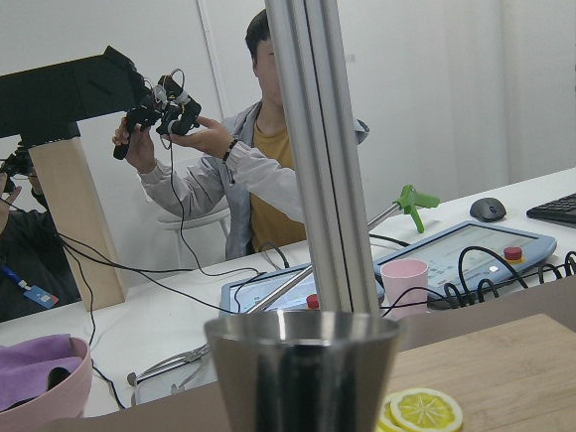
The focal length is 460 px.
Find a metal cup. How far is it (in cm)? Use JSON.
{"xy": [303, 374], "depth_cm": 16.2}
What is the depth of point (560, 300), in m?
0.539
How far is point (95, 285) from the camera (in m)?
1.078
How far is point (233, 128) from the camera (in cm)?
132.3
